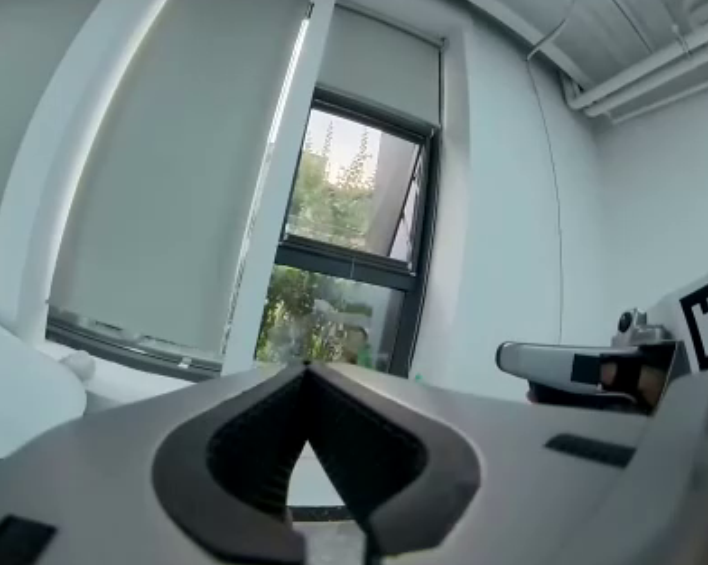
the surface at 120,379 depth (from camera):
30.4 inches
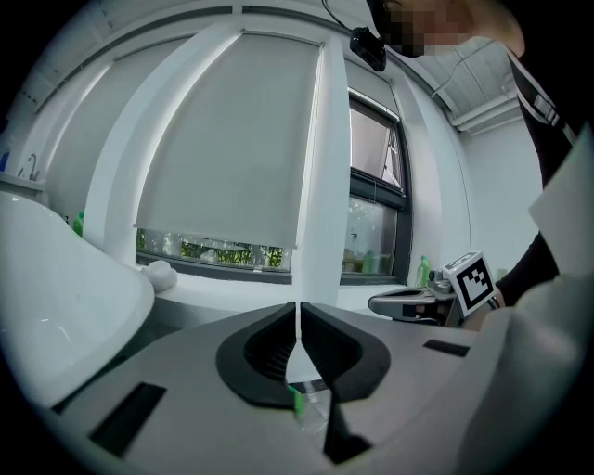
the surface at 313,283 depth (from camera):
17.7 inches
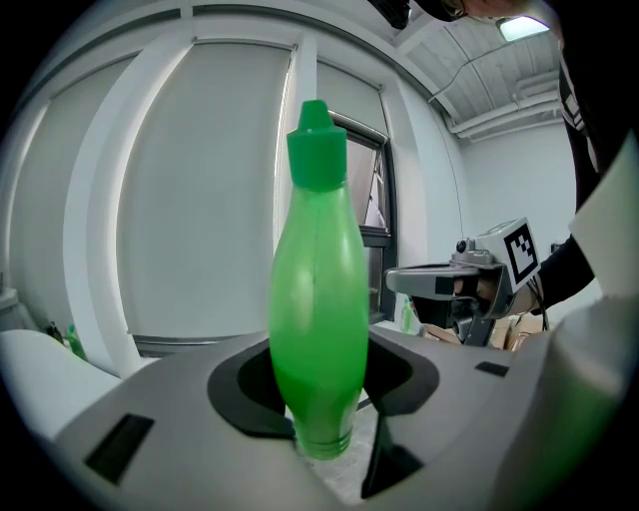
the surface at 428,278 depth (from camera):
5.2 inches
